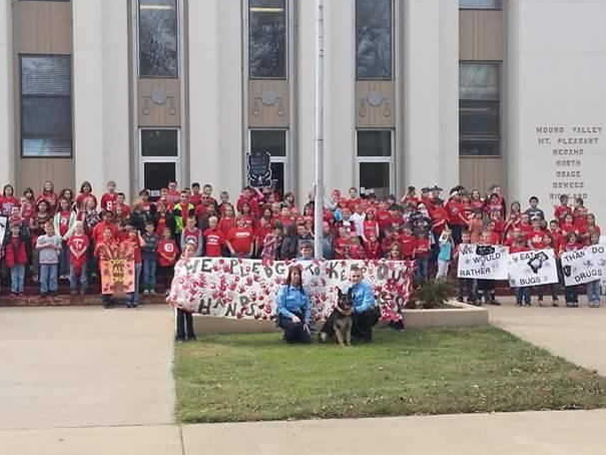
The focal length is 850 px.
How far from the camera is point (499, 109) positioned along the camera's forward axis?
82.7 feet

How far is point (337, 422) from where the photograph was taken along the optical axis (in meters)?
8.30

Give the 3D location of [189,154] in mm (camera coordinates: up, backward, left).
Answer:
(2002, -23383, 3121)

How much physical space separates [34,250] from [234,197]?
7.20m

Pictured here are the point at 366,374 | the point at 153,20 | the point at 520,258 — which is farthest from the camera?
the point at 153,20

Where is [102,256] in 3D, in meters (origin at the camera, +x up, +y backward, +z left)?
(-0.55, -16.39, 3.87)

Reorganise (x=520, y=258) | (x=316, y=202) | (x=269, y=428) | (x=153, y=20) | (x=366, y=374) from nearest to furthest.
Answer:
(x=269, y=428)
(x=366, y=374)
(x=316, y=202)
(x=520, y=258)
(x=153, y=20)

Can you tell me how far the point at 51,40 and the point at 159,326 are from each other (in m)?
12.2

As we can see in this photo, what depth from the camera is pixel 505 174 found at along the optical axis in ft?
82.0

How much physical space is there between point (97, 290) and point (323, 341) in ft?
21.6

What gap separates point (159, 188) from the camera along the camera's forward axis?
23.7 metres

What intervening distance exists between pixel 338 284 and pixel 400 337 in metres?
1.28

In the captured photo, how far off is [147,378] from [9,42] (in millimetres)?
15279

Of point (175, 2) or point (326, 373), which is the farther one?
point (175, 2)

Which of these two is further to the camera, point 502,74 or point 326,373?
point 502,74

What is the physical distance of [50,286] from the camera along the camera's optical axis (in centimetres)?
1690

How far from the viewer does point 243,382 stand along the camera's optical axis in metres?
9.94

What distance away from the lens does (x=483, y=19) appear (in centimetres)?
2505

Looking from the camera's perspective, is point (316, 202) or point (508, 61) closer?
point (316, 202)

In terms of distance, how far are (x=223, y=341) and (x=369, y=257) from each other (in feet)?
17.8

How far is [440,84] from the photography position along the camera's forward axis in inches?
954

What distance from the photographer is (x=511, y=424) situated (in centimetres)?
827

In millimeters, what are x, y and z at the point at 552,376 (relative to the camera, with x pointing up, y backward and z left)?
(-1800, -10251, -3018)
